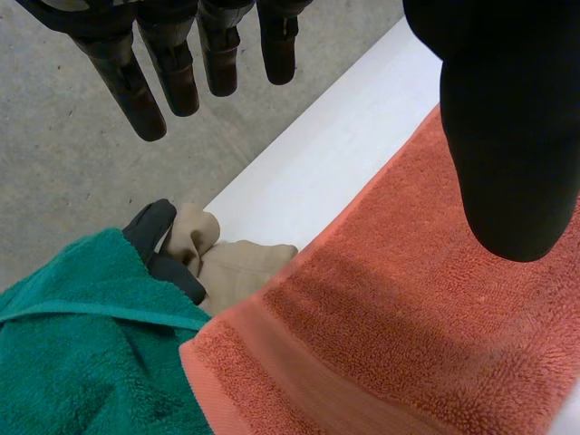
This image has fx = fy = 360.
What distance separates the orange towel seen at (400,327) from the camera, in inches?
That's 8.5 inches.

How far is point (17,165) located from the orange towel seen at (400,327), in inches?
I get 23.5 inches.

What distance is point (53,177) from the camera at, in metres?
Around 0.559 metres.

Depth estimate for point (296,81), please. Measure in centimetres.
It's 74.0 centimetres away.

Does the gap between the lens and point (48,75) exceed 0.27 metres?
Yes

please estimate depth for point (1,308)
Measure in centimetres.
Point (1,308) sits about 32.2 centimetres away.

